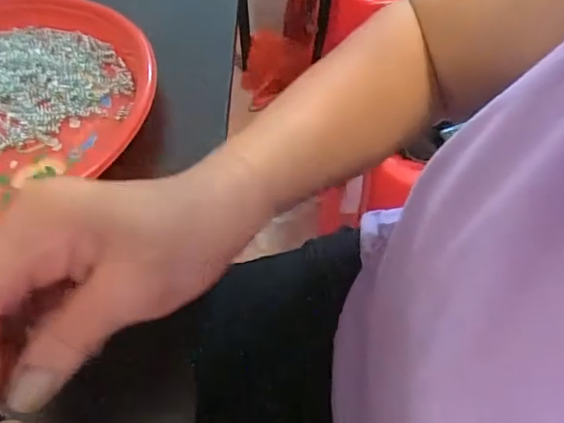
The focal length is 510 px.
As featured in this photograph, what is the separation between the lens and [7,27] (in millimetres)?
399

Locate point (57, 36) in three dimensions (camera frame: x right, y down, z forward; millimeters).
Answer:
(-181, -140, 392)

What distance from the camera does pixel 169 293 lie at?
209 mm

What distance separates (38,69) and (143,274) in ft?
0.822

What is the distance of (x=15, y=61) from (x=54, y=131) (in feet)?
0.273

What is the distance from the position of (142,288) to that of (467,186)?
0.462ft

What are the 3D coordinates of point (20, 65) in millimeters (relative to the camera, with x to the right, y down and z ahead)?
(-198, -110, 370)

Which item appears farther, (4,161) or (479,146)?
(4,161)

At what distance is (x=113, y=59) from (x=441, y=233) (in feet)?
0.916

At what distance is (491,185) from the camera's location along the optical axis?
0.691ft

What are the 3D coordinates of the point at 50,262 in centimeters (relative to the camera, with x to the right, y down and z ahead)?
(-8.3, 1.8, 18.3)

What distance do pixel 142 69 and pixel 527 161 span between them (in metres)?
0.265

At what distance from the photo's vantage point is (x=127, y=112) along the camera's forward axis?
345 millimetres

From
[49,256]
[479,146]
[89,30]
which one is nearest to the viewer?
[49,256]

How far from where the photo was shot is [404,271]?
26.1 centimetres

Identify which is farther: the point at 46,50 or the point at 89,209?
the point at 46,50

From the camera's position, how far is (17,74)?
366 millimetres

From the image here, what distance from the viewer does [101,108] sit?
35.2 cm

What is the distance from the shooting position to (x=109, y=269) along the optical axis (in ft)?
0.629

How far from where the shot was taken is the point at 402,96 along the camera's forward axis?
32.1cm

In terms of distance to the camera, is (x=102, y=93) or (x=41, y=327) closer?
(x=41, y=327)

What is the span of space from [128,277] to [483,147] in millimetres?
154

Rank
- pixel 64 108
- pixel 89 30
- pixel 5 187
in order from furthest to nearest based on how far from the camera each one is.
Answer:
pixel 89 30 > pixel 64 108 > pixel 5 187
